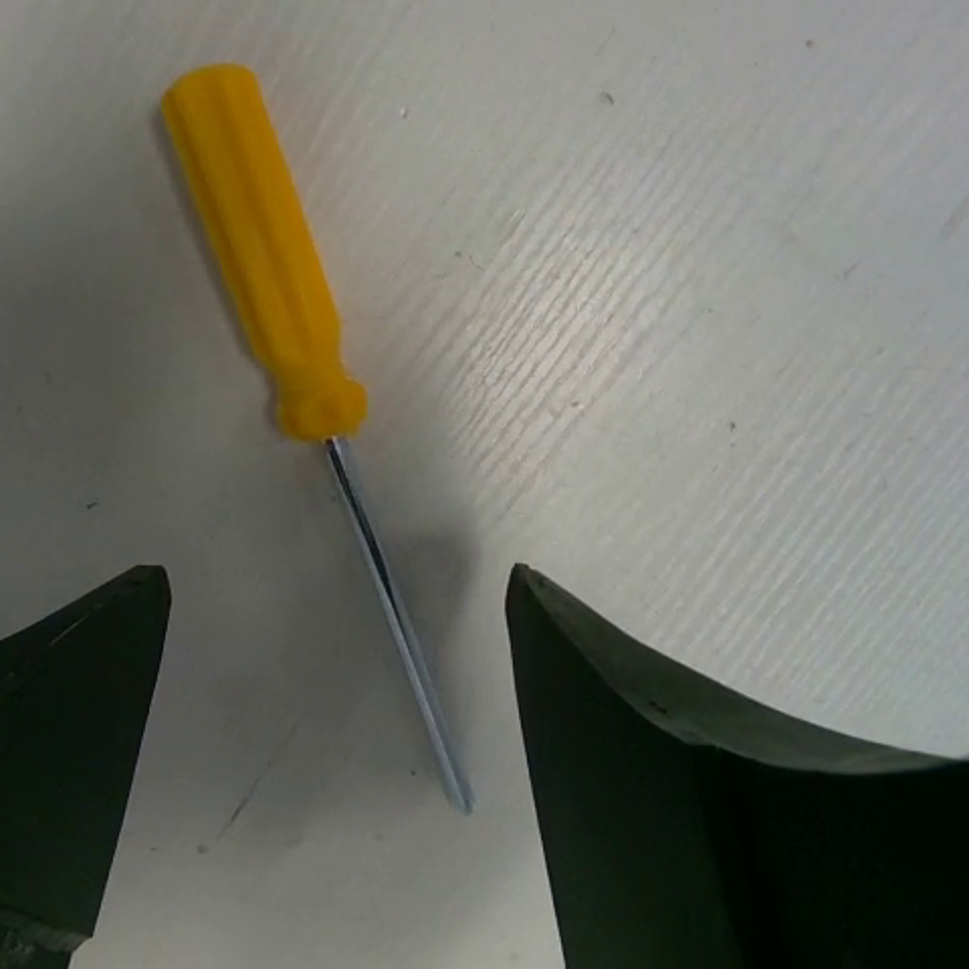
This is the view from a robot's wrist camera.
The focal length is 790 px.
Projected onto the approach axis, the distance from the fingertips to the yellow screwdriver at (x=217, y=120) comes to 5.3 cm.
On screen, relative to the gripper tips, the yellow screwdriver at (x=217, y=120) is higher.
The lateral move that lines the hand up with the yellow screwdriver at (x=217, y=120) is 2.0 cm left.
